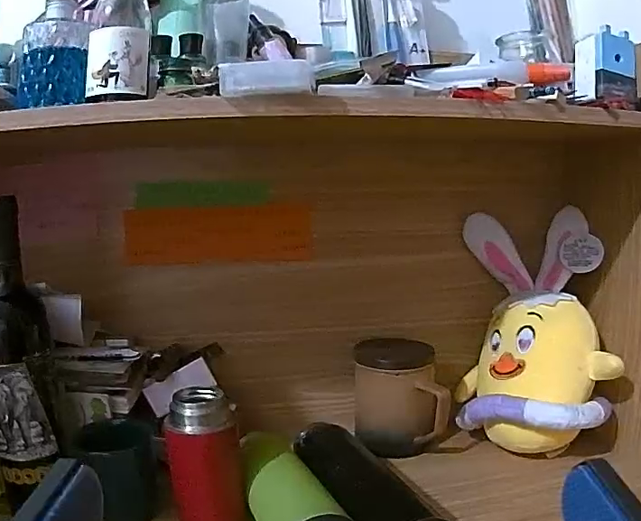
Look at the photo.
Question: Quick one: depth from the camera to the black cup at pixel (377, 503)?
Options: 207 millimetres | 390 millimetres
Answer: 390 millimetres

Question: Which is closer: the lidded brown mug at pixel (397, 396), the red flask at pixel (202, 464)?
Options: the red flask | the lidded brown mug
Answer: the red flask

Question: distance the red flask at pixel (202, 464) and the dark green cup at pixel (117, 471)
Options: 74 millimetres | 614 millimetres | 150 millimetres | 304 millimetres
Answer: 74 millimetres

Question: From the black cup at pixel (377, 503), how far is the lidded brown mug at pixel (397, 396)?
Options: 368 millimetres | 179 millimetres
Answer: 179 millimetres

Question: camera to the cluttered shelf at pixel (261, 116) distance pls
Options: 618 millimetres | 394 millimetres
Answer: 394 millimetres

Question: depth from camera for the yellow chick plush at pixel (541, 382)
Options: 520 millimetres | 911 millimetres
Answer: 520 millimetres

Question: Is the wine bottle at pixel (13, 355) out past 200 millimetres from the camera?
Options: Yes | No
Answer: Yes

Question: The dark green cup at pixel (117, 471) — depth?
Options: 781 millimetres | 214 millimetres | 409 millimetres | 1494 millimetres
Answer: 409 millimetres

